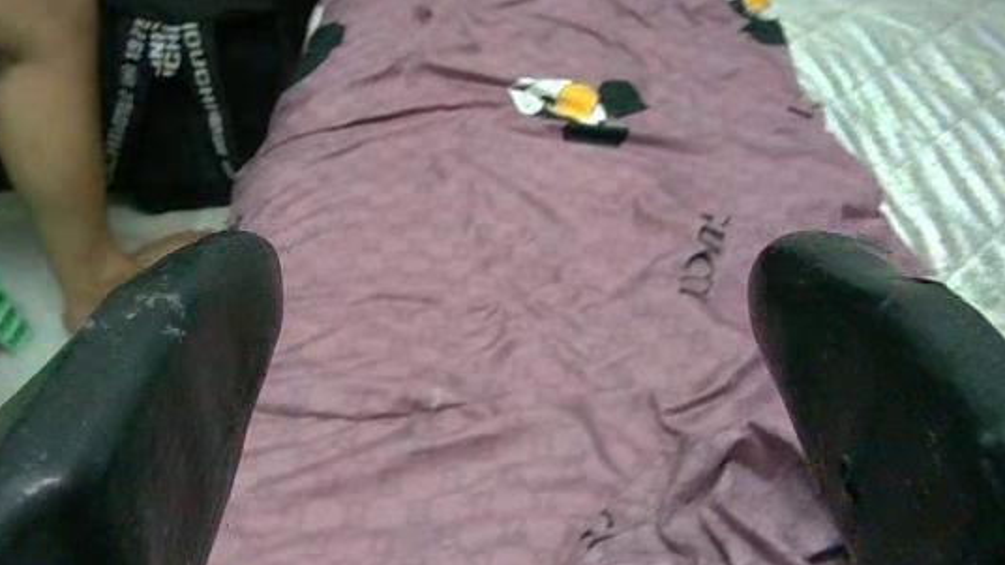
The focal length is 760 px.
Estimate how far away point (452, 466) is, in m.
0.424
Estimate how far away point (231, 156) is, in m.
1.104
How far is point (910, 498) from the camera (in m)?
0.069
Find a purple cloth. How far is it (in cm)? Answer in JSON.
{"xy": [518, 406], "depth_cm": 45.6}
